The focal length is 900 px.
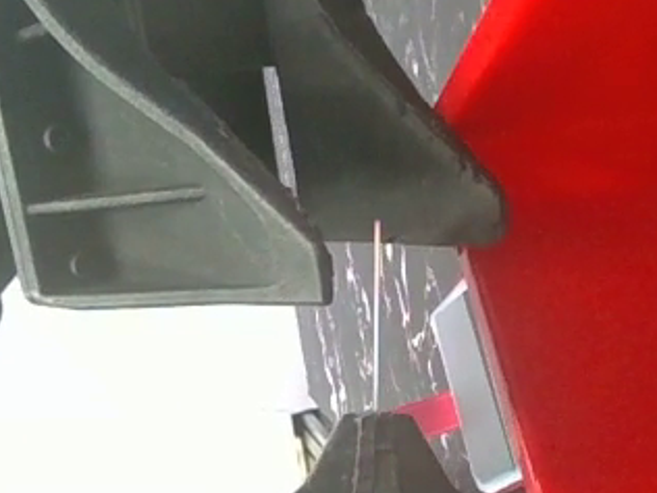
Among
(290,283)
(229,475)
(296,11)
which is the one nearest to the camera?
(290,283)

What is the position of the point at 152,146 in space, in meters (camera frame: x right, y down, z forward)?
(-0.037, -0.021, 0.197)

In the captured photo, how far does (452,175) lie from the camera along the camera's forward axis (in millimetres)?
216

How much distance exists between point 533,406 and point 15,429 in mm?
810

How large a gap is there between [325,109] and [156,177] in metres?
0.062

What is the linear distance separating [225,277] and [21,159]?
5.7 centimetres

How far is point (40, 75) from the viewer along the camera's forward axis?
0.208 metres

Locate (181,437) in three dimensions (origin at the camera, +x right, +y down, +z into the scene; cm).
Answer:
(-15.5, 20.5, 96.4)

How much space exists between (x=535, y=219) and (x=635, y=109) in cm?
4.0

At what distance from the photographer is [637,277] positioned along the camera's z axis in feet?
0.735

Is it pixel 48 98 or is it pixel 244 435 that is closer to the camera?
pixel 48 98

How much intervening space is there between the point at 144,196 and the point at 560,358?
0.104 m

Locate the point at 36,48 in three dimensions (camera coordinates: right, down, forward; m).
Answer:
(-0.064, -0.043, 0.208)

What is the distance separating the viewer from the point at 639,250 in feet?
0.744

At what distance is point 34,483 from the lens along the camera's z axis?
928mm

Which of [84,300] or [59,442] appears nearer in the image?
[84,300]

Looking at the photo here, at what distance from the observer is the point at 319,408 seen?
0.873m

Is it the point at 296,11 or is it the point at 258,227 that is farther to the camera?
the point at 296,11

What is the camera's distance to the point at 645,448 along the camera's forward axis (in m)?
0.209

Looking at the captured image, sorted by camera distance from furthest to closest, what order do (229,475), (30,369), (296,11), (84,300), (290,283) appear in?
(229,475), (30,369), (296,11), (84,300), (290,283)

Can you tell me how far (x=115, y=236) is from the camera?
0.211 meters

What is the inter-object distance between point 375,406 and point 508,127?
0.454 meters

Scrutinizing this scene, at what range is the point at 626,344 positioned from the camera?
0.217m
